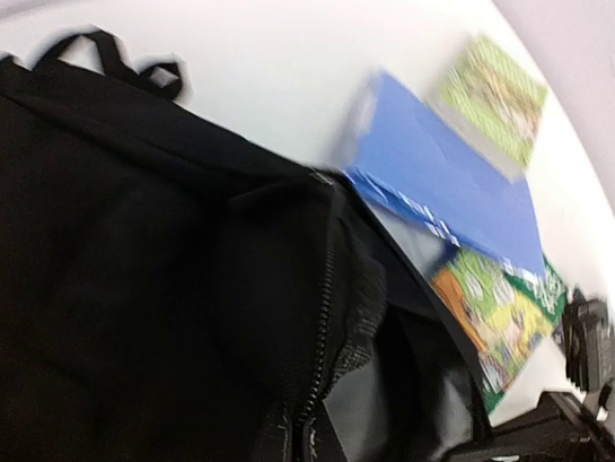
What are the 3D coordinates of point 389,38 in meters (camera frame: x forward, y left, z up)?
(0.423, -0.102, 0.234)

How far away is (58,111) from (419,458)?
36.0 centimetres

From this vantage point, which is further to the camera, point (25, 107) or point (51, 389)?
point (25, 107)

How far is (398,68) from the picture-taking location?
409mm

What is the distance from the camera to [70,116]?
0.24 m

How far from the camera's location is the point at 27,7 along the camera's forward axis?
11.58 inches

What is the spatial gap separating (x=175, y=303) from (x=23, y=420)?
0.13m

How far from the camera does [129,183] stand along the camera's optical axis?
252 mm

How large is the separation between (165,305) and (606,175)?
25.84 inches

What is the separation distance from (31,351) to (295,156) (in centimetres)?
25.7

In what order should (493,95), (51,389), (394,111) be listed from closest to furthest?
(51,389)
(394,111)
(493,95)

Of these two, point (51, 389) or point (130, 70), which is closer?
point (51, 389)

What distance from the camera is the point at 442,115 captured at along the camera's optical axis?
15.40 inches

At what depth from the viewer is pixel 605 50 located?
0.43 m

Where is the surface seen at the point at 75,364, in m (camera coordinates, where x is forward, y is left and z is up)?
(0.198, 0.142, -0.083)

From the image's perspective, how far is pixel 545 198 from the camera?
1.418 feet

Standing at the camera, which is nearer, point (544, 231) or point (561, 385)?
point (561, 385)

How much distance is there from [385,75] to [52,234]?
343 mm

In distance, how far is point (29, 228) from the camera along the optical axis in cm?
21.5

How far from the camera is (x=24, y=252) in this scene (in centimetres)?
20.8

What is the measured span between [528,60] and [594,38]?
0.411ft

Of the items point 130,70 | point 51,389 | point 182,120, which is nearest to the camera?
point 51,389

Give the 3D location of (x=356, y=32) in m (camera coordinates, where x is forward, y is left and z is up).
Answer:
(0.407, -0.058, 0.232)
